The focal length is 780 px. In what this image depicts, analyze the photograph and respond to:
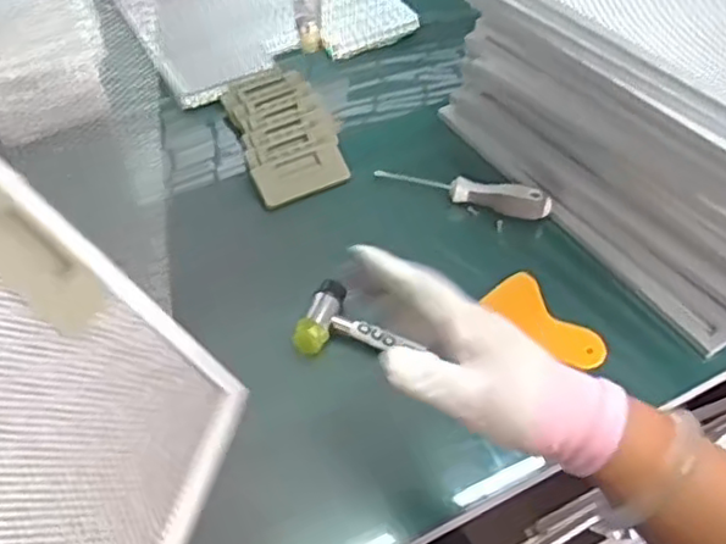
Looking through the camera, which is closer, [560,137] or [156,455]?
[156,455]

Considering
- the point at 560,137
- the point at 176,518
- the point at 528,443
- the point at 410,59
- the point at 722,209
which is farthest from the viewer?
the point at 410,59

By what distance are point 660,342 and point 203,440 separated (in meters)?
0.44

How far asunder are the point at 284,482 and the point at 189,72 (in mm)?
413

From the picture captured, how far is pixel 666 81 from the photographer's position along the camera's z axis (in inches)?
21.65

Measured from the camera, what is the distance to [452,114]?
30.30 inches

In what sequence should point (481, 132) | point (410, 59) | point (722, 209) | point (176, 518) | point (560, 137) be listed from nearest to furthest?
point (176, 518)
point (722, 209)
point (560, 137)
point (481, 132)
point (410, 59)

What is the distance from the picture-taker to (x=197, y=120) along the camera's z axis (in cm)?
76.8

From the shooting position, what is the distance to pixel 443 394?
1.311ft

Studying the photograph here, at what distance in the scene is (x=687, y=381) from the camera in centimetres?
68.5

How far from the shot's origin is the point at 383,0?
2.772 ft

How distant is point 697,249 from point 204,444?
417mm

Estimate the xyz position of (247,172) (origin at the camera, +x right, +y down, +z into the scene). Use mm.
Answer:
(-106, -91, 708)

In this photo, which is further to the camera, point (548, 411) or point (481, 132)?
point (481, 132)

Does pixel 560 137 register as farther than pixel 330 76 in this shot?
No

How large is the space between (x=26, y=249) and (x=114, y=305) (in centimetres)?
5.1

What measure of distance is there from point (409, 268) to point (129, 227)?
40.3 centimetres

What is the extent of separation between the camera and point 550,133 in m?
0.68

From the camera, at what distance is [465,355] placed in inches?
16.45

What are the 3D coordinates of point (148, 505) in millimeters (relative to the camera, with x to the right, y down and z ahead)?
(-100, 108, 357)

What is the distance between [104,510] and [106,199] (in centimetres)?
45.9

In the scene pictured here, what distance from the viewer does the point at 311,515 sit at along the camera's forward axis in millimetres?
677

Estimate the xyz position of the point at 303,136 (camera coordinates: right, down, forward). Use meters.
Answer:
(-0.056, -0.128, 0.732)
